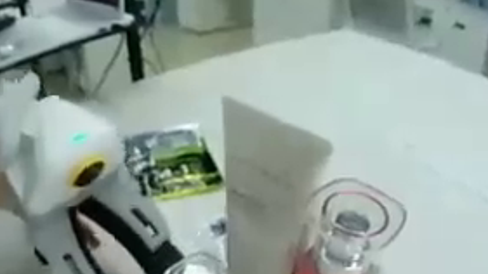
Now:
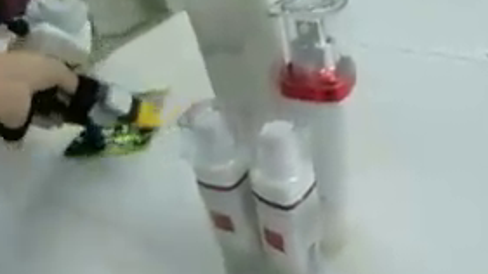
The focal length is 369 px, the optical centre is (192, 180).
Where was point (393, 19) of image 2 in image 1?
[462, 140]
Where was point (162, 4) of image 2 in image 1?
[248, 20]
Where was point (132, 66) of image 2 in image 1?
[191, 91]
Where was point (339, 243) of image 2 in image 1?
out of view
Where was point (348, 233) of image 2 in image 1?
out of view
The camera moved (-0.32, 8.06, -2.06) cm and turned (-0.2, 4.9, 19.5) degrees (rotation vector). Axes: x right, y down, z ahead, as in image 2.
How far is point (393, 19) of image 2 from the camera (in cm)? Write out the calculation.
Match in image 1: (462, 140)
Lens distortion: too large to triangulate
Depth ≈ 53.7 cm
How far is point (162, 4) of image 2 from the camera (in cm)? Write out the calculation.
Match in image 1: (248, 20)
Lens distortion: too large to triangulate
Depth ≈ 311.6 cm
